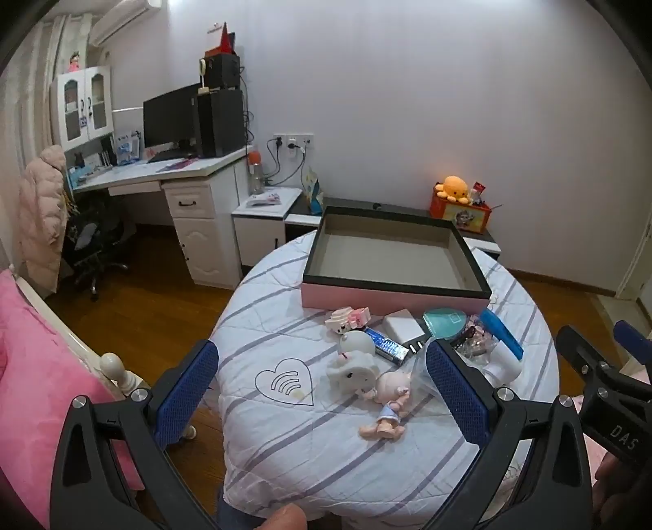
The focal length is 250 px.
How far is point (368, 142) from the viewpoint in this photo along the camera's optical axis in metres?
1.282

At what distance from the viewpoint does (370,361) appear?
0.835 ft

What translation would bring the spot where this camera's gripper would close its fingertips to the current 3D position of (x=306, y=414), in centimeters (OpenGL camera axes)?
(-1.4, -12.1, -10.6)

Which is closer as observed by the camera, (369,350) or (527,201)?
(369,350)

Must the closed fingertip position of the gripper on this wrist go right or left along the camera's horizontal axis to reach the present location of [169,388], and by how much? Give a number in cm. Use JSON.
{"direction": "left", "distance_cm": 5.2}

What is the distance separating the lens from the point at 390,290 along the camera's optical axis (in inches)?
12.98

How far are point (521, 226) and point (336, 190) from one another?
133.8 cm

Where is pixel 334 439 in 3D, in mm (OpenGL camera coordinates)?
(15, -176, -214)

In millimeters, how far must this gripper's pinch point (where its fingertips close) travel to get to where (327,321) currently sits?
201

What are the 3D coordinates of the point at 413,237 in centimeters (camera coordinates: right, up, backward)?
(20.4, 6.7, -52.1)

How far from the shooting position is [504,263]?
1523 mm

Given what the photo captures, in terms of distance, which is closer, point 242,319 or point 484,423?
point 484,423

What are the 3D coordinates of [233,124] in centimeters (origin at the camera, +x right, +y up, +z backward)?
(-47.7, 79.0, -116.2)

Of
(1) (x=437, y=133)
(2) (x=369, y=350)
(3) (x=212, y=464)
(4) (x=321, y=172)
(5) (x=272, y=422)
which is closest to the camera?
(5) (x=272, y=422)

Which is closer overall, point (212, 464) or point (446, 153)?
point (212, 464)

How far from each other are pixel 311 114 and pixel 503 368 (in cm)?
144.6

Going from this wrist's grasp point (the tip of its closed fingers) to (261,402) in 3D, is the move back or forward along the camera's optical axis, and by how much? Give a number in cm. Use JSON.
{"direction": "forward", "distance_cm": 11.2}

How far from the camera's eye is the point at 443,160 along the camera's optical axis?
1249 millimetres

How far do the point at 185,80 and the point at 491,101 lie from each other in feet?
6.313

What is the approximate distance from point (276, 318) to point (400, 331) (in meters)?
0.171

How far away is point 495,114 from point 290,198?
1.346m

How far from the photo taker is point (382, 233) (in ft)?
1.733

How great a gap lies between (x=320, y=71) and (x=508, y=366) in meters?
1.489

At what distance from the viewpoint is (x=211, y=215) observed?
1.124 m

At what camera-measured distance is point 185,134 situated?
122.9cm

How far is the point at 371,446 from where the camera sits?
20.8 centimetres

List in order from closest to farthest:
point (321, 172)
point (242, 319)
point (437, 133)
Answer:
point (242, 319), point (437, 133), point (321, 172)
